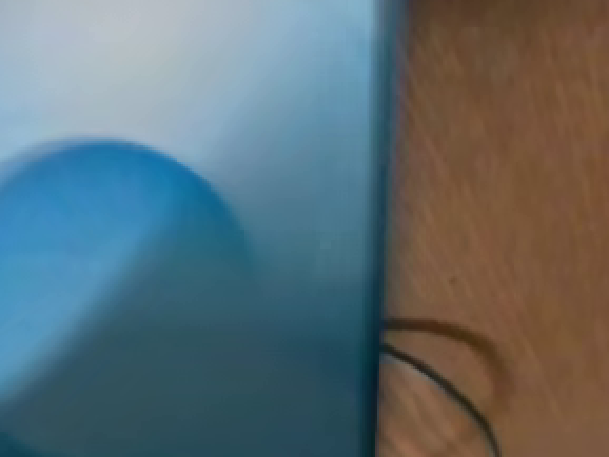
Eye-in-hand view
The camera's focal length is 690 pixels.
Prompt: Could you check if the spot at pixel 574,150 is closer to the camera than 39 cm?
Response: yes

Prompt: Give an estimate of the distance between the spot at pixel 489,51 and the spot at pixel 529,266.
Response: 8.9 cm

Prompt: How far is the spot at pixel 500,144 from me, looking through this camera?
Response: 18.6 cm

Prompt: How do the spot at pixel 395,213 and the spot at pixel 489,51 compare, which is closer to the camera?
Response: the spot at pixel 489,51

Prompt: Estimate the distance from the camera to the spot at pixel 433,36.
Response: 15.6 cm

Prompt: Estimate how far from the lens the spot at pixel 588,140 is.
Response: 19.6 cm

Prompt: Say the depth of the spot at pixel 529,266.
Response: 23.1 cm

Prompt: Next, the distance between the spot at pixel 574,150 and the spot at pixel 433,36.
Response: 6.2 cm

